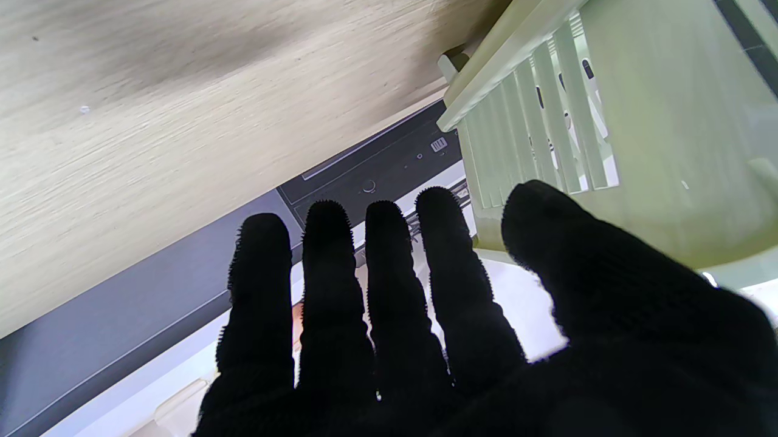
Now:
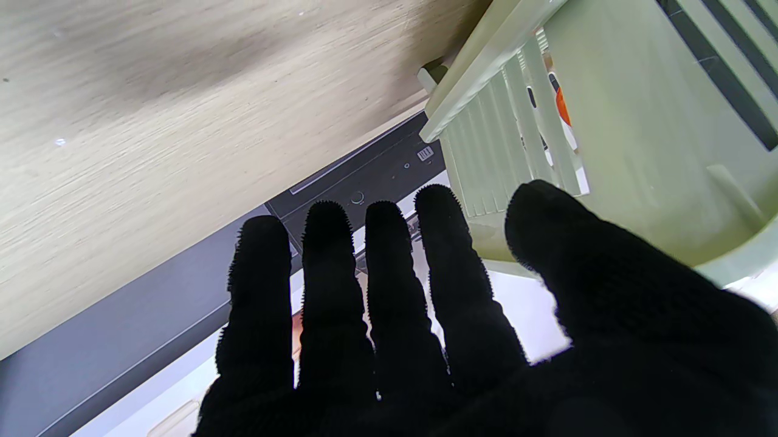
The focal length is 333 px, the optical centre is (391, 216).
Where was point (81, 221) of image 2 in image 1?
[100, 193]
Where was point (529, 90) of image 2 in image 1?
[559, 76]
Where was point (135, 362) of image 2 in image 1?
[145, 338]
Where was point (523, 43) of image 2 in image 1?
[555, 28]
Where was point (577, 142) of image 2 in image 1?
[608, 130]
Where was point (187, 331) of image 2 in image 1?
[196, 310]
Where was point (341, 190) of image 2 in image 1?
[353, 178]
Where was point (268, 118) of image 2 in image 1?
[288, 97]
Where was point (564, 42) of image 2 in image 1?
[601, 27]
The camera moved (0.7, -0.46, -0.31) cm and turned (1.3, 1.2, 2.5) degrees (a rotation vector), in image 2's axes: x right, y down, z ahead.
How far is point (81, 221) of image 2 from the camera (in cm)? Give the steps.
In image 1: (100, 193)
Lens distortion: small
With the camera's turn undone = (100, 193) rotated by (-1.3, -1.2, -2.5) degrees = (87, 213)
Disparity in y = 213 - 221 = -8 px, too small to triangulate
Depth ~ 21.7 cm
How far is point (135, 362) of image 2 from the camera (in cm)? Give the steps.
In image 1: (145, 338)
Lens distortion: small
With the camera's turn undone = (145, 338) rotated by (-1.3, -1.2, -2.5) degrees = (138, 360)
Disparity in x = 138 - 135 = 3 px, too small to triangulate
Depth ~ 53.3 cm
